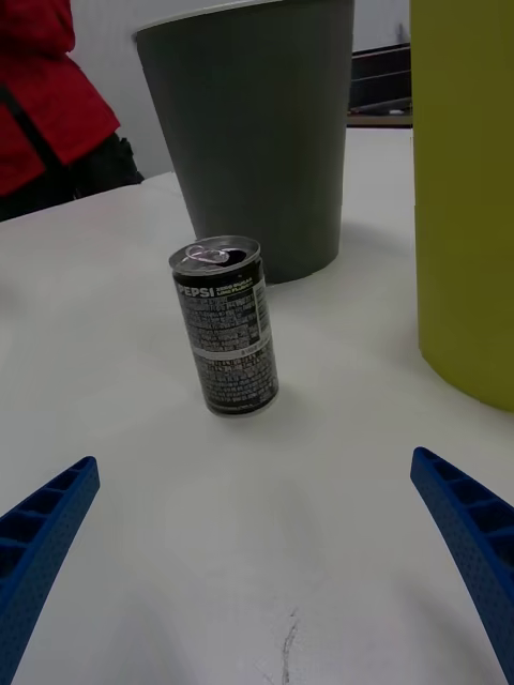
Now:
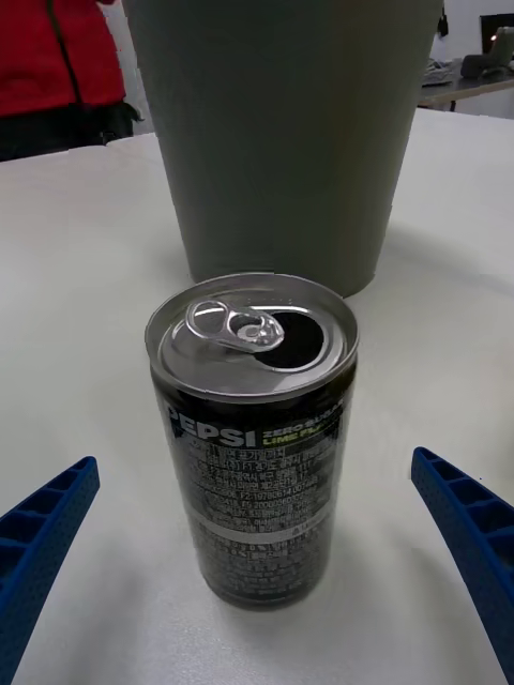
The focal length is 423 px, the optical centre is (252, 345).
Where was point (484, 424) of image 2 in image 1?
[385, 334]
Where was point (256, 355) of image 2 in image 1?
[215, 263]
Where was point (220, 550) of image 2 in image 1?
[210, 370]
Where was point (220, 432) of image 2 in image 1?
[199, 291]
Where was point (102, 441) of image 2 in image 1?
[150, 358]
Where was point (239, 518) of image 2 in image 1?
[214, 342]
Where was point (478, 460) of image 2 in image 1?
[375, 351]
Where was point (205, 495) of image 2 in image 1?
[198, 332]
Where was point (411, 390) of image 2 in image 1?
[344, 321]
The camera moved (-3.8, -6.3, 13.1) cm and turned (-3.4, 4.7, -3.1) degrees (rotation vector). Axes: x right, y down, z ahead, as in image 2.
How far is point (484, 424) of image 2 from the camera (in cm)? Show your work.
Match in image 1: (385, 334)
Lens distortion: small
With the camera's turn undone = (385, 334) rotated by (3.4, -4.7, 3.1) degrees = (349, 315)
Shift in x = 349 - 484 = -135 px
Pixels from centre = 349 - 252 = 97 px
Depth = (focal length * move right - pixels from centre * move ahead) / shift = (423 * (-3.8) - 97 * 13.1) / (-135) = (-1607.4 - 1270.7) / (-135) = -2878.1 / (-135) = 21.3 cm
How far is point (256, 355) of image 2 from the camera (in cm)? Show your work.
Match in image 1: (215, 263)
Lens distortion: small
With the camera's turn undone = (215, 263) rotated by (3.4, -4.7, 3.1) degrees = (184, 233)
Shift in y = 233 - 355 = -122 px
Pixels from centre = 233 - 345 = -112 px
Depth = (focal length * move down - pixels from centre * move ahead) / shift = (423 * (-6.3) - (-112) * 13.1) / (-122) = (-2664.9 - (-1467.2)) / (-122) = -1197.7 / (-122) = 9.8 cm
